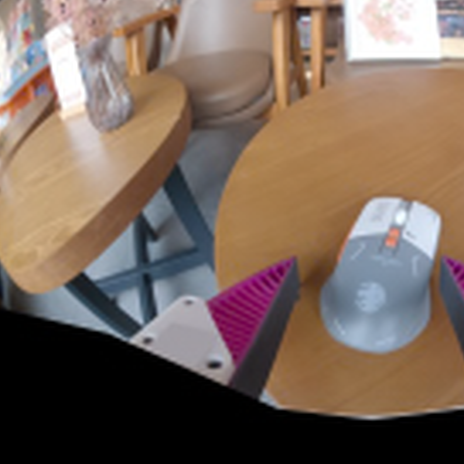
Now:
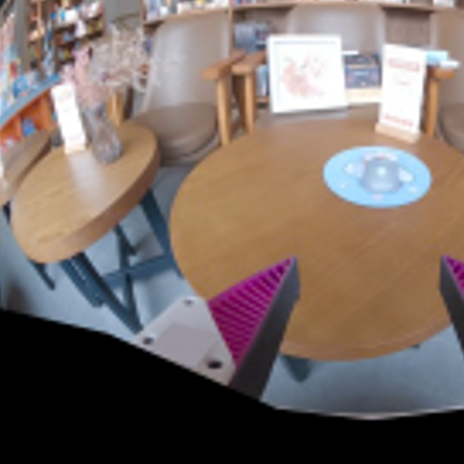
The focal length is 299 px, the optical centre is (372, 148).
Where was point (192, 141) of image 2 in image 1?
[237, 96]
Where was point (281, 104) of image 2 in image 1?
[360, 49]
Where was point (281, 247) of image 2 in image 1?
out of view
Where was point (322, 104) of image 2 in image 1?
[411, 52]
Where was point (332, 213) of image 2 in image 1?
out of view
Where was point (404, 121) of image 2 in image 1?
out of view
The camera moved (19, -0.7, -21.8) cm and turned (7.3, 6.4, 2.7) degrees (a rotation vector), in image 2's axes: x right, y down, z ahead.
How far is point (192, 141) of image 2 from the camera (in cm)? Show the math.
Same point in image 1: (237, 96)
Lens distortion: too large to triangulate
Depth ≈ 88.0 cm
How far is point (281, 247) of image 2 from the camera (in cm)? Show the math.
Same point in image 1: out of view, so can't triangulate
Depth ≈ 39.0 cm
